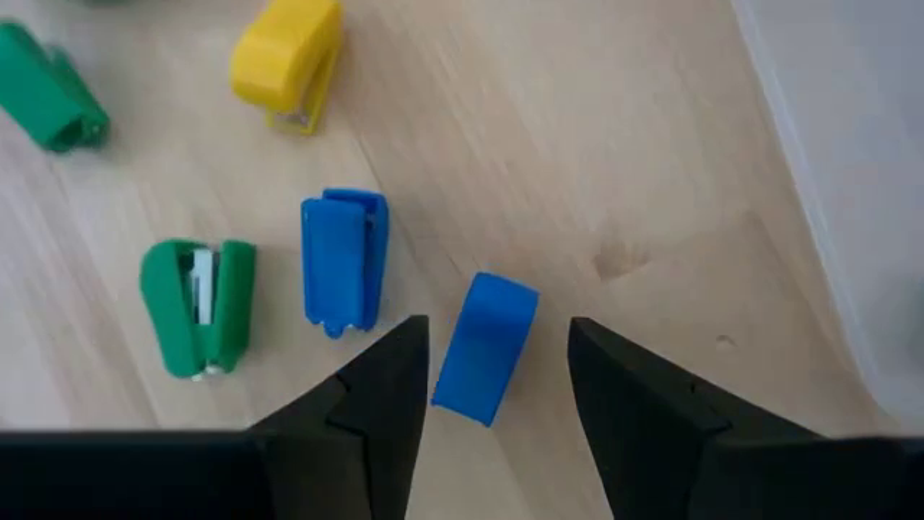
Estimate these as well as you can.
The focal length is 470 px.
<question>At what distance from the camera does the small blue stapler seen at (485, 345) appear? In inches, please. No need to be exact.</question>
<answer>5 in</answer>
